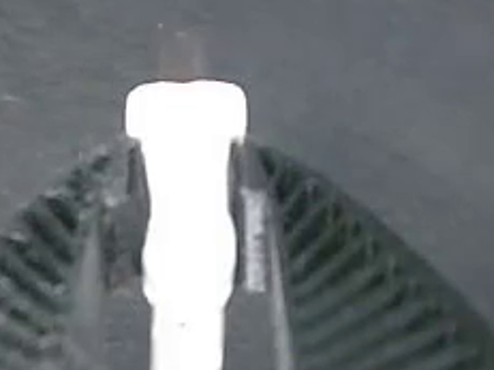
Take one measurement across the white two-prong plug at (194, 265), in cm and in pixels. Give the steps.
Real span ≈ 1.2 cm
Edge pixels: (142, 265), (238, 265)
Span in the image = 238 − 142 = 96 px
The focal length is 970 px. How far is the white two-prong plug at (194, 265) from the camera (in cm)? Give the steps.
Distance = focal length × real span / span in the image = 970 × 1.2 / 96 = 12.1 cm
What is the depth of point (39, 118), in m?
0.216
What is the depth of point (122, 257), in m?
0.122
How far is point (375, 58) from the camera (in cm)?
20.7
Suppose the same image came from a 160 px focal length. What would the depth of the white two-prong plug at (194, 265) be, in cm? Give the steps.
Distance = focal length × real span / span in the image = 160 × 1.2 / 96 = 2.0 cm
